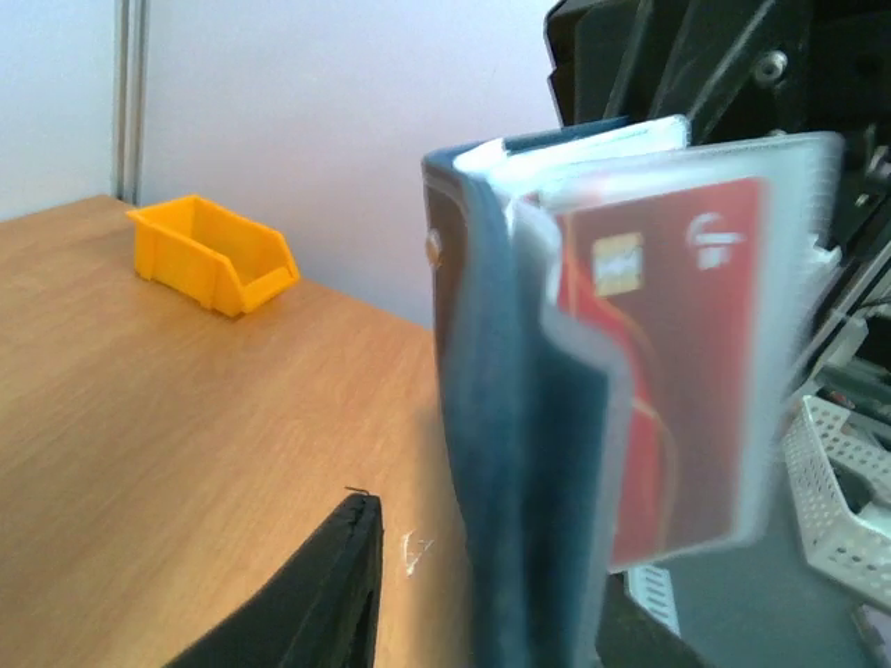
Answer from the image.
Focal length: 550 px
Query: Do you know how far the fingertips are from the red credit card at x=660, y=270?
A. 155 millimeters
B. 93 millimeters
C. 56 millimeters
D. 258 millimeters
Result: C
